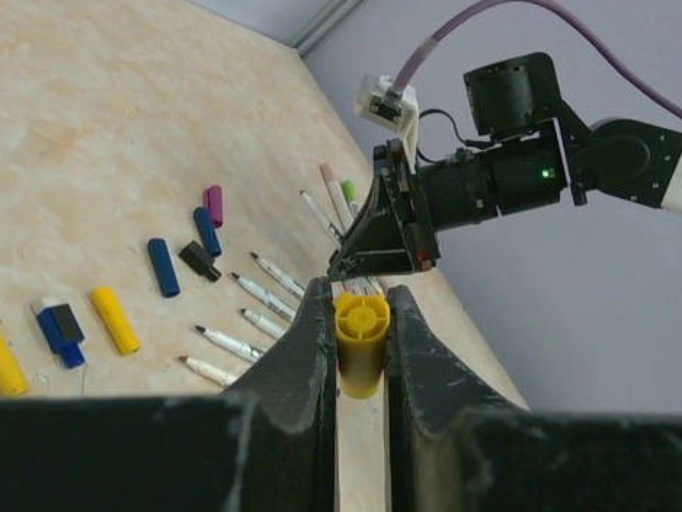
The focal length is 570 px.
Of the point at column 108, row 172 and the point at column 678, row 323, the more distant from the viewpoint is the point at column 678, row 323.
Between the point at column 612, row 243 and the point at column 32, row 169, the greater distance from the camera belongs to the point at column 612, row 243.
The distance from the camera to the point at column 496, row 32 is 32.3in.
